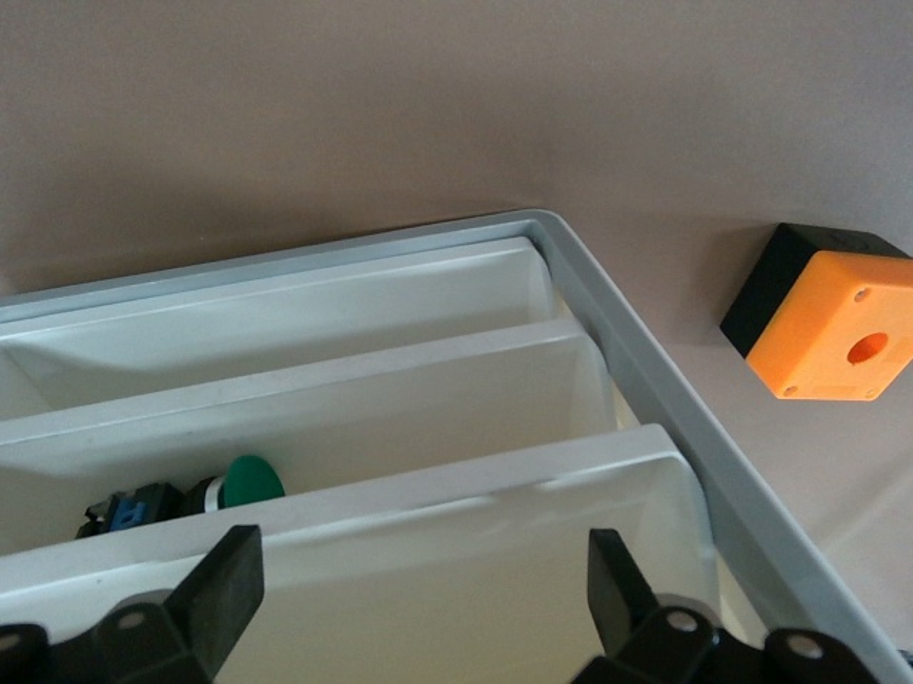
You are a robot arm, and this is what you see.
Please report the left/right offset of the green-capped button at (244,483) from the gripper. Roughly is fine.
left 7 centimeters
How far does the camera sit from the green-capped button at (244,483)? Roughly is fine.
21 centimeters
